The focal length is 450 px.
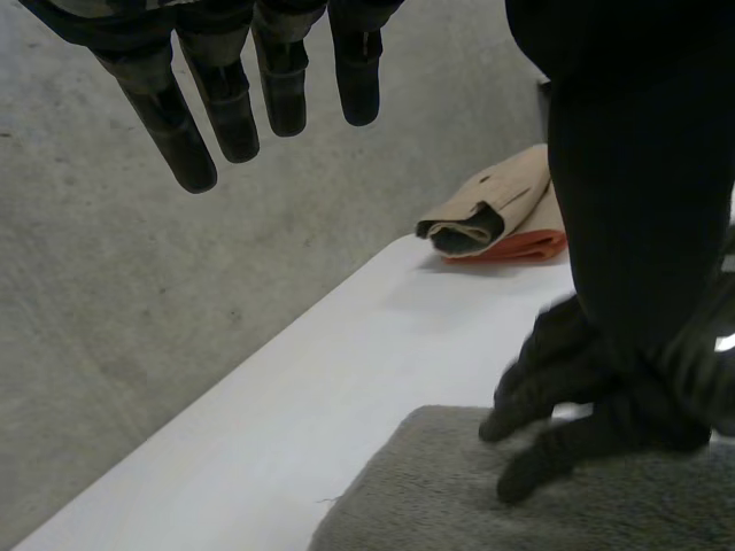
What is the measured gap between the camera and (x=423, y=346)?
536mm

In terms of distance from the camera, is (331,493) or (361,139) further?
(361,139)

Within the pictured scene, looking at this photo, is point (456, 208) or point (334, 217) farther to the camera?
point (334, 217)

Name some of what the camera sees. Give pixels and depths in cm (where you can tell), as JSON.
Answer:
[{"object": "towel", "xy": [459, 495]}, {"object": "beige garment", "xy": [494, 207], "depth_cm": 55.3}]

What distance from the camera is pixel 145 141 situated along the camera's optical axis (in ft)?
2.155

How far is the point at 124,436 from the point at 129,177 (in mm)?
363

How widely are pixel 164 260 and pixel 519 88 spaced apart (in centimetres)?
132.2

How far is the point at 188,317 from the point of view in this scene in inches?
27.11

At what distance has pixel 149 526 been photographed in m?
0.444

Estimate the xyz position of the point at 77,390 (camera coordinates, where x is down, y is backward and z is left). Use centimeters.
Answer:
(14.5, -58.0, 37.7)

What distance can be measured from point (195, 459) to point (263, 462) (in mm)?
117

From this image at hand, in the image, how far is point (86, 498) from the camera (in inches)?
21.78

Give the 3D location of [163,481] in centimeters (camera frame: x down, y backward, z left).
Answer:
(23.1, -51.1, 23.4)

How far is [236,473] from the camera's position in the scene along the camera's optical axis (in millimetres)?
463

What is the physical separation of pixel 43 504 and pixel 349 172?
73.0cm

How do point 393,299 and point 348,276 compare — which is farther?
point 348,276

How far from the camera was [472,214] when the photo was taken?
611mm

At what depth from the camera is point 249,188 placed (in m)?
0.775
